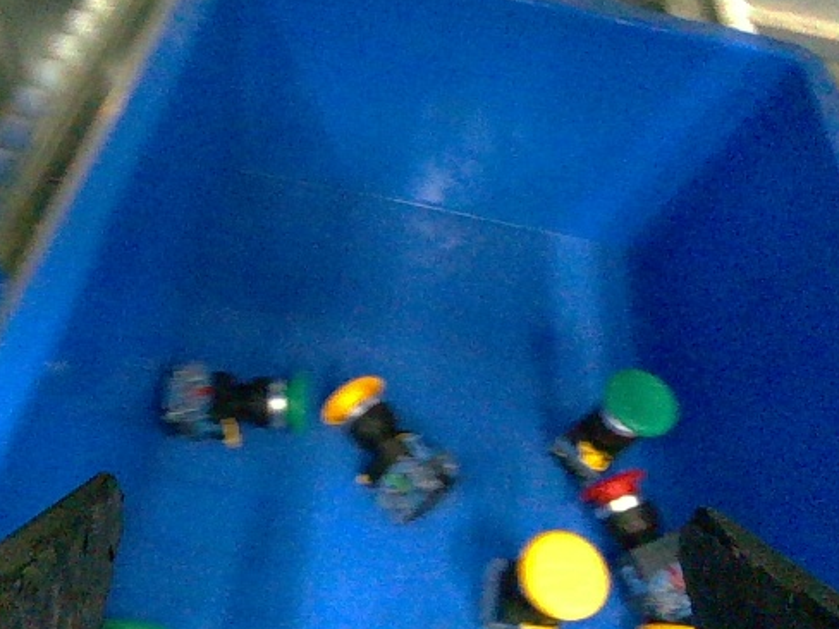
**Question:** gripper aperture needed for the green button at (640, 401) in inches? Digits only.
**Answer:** 1.5

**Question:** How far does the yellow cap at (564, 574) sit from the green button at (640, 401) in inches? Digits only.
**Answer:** 4.3

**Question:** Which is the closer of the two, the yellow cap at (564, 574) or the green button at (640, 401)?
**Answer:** yellow cap

